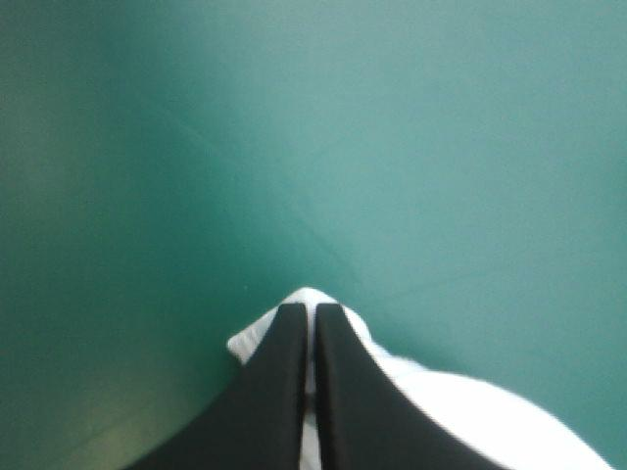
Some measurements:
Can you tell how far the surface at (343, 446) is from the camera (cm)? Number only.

6.3

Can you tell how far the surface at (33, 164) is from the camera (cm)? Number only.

21.2

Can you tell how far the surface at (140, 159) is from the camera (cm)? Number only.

21.2

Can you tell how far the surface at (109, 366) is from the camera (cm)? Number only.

19.7

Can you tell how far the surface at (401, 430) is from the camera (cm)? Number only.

6.7

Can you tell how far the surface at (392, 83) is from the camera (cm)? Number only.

21.8

